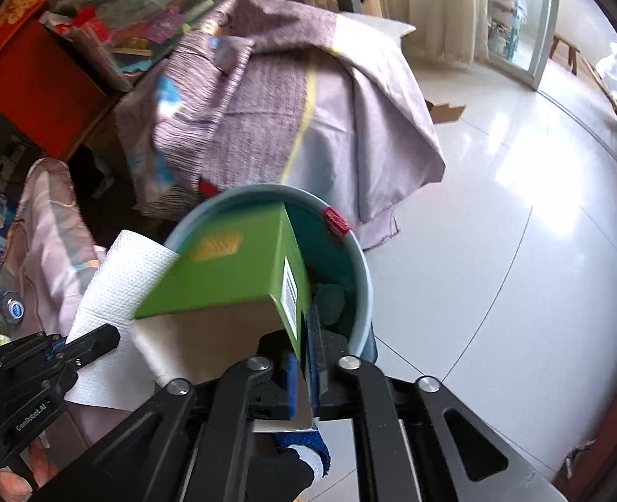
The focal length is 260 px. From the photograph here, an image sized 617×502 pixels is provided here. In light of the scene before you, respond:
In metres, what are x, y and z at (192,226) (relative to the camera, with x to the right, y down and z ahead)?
(-0.131, -0.027, 0.270)

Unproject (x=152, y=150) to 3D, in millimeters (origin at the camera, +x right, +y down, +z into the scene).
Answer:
(-172, -112, 230)

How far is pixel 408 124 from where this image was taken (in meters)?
0.363

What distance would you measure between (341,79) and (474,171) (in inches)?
25.28

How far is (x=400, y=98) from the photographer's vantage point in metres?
0.320

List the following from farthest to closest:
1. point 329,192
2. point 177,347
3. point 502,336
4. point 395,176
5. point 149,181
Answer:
point 502,336 > point 395,176 > point 329,192 > point 149,181 > point 177,347

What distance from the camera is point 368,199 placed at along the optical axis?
0.448 m

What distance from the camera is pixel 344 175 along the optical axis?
374 millimetres

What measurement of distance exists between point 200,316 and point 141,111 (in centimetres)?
33.4

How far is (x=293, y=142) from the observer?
0.916 ft

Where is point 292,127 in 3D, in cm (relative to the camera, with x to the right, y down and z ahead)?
(-1.7, -14.0, 26.6)

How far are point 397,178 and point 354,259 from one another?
0.317 meters

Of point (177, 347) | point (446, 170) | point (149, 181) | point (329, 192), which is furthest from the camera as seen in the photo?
point (446, 170)

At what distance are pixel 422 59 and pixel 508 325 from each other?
46.32 inches

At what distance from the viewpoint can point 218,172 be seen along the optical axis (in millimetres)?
254

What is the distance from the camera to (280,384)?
0.073 meters

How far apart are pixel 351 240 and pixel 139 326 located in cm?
17.0

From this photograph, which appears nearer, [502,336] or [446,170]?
[502,336]

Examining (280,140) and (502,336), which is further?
(502,336)

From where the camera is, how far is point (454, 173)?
0.687 metres

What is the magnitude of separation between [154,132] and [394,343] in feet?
2.024

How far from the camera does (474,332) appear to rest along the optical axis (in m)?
0.521

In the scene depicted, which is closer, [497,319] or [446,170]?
[497,319]
